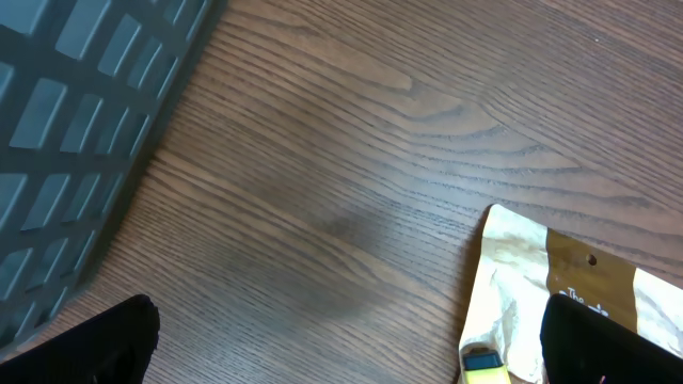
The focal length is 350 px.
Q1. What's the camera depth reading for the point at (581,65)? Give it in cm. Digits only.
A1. 24.0

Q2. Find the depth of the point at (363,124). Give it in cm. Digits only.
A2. 24.0

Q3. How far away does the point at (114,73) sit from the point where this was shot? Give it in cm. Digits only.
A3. 15.2

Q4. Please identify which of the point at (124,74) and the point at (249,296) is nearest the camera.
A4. point at (124,74)

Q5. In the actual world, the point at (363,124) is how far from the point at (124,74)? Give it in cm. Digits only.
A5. 14.1

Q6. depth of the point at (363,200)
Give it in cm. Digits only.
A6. 24.0

